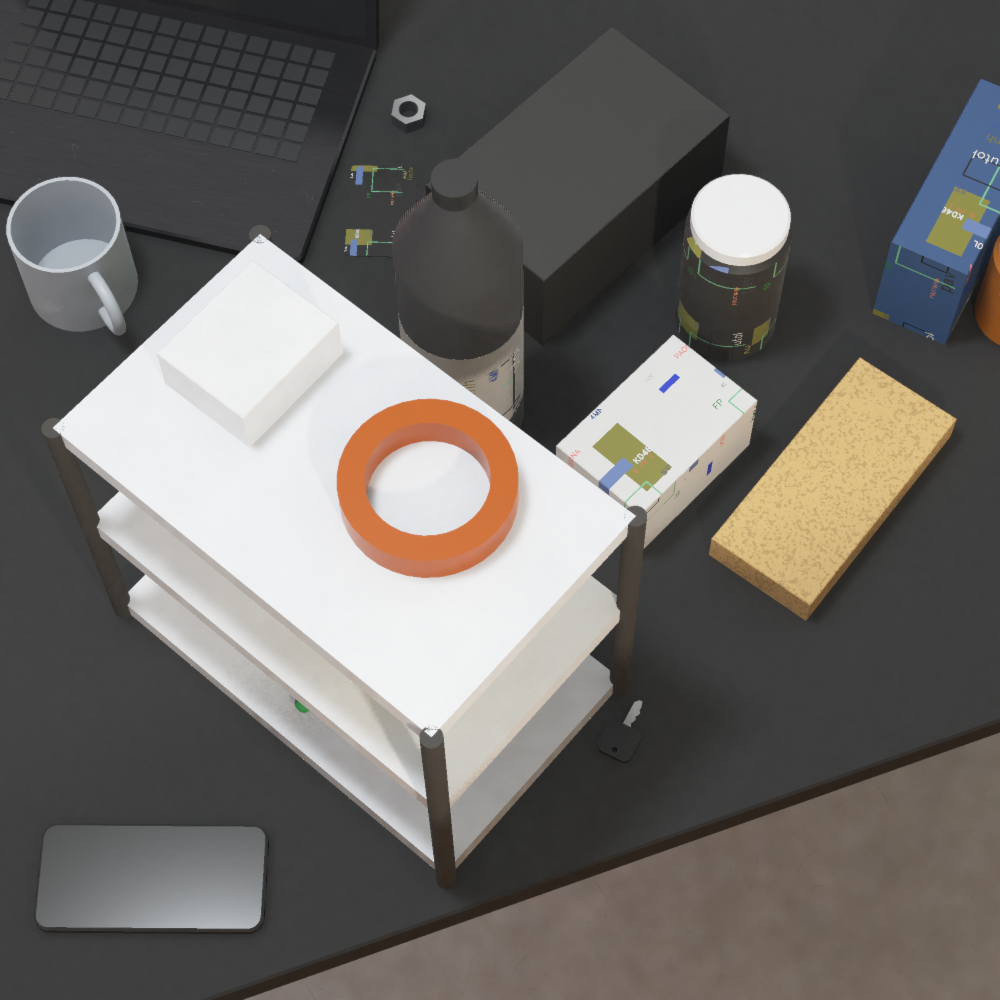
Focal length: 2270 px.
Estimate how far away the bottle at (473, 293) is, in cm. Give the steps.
True size ≈ 8.5 cm
Endpoints: (396, 294), (522, 293)
Apparent size = √((522 - 396)² + (294 - 293)²) = 126 px
Depth = focal length · true size / apparent size = 2270 · 8.5 / 126 = 153.1 cm
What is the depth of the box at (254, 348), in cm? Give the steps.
True size ≈ 9.4 cm
Endpoints: (197, 407), (304, 298)
Apparent size = √((304 - 197)² + (407 - 298)²) = 153 px
Depth = focal length · true size / apparent size = 2270 · 9.4 / 153 = 139.5 cm
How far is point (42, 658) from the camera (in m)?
1.64
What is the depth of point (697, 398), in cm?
164.9
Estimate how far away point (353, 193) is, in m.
1.81
